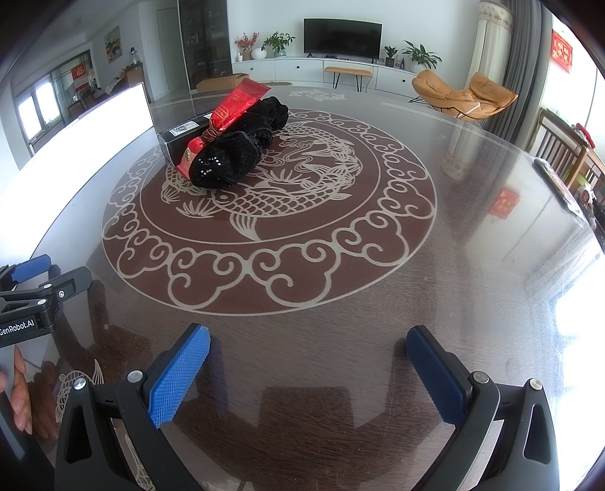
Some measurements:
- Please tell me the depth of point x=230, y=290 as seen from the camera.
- Approx. 13.1 cm.
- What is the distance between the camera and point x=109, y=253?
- Approx. 14.7 cm.
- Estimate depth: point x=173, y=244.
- Approx. 15.2 cm.
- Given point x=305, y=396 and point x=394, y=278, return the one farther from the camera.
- Point x=394, y=278.
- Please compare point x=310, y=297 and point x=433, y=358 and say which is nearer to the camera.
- Point x=433, y=358.
